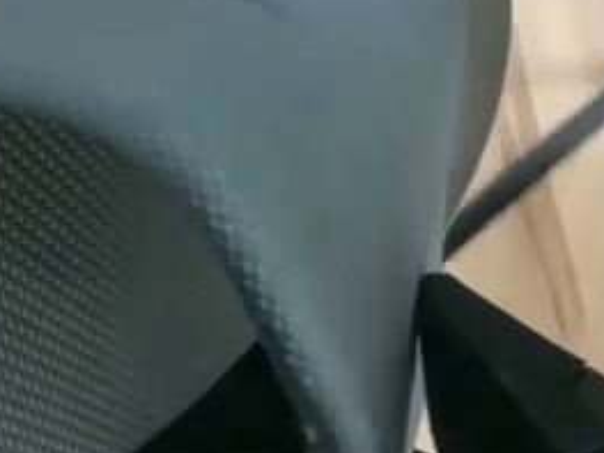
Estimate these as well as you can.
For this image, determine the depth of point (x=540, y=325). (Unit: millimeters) Somewhere near 266 millimeters.
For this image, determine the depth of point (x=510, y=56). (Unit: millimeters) Somewhere near 236 millimeters.
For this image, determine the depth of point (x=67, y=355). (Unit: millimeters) Somewhere near 118 millimeters.
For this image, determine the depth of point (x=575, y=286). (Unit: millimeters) Somewhere near 276 millimeters.
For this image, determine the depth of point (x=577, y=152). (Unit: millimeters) Somewhere near 266 millimeters.
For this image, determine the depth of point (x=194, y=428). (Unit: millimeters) Somewhere near 64 millimeters.
